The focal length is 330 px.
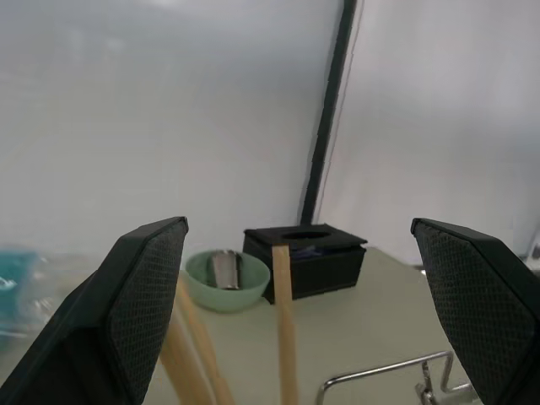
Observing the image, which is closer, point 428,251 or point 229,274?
point 428,251

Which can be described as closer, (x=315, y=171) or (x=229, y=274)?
(x=229, y=274)

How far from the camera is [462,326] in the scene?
77 mm

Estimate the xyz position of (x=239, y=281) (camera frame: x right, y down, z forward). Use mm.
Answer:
(-52, 127, 551)

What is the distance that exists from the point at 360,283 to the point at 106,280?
2.161 feet

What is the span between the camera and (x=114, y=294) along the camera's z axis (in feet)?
0.200

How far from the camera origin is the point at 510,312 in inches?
2.47

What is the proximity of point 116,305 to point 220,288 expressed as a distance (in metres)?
0.491

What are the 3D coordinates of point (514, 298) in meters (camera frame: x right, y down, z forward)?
(0.046, 0.018, 0.062)

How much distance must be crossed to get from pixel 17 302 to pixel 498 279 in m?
0.470

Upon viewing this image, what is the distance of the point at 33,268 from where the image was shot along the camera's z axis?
1.376 feet

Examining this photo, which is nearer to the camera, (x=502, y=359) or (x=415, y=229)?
(x=502, y=359)

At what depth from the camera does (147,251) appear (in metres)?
0.074

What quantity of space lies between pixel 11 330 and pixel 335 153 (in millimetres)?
835

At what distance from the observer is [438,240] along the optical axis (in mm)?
90

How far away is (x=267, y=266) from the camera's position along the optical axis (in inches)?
21.54

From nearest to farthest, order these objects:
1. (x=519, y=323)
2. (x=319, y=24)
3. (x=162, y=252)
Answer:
(x=519, y=323), (x=162, y=252), (x=319, y=24)

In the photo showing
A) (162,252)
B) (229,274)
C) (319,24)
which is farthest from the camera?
(319,24)

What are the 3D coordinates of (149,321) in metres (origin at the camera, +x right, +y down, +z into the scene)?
(-0.027, 0.026, 0.074)

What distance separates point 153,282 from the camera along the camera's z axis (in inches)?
3.00

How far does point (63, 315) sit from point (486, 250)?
0.284ft

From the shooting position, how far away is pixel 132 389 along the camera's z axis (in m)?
0.066

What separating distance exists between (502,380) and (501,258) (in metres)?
0.024
